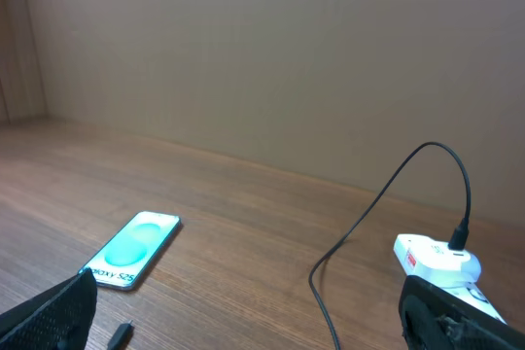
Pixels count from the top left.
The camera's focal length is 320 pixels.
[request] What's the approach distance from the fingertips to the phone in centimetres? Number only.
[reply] 21.7
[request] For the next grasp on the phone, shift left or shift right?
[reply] left
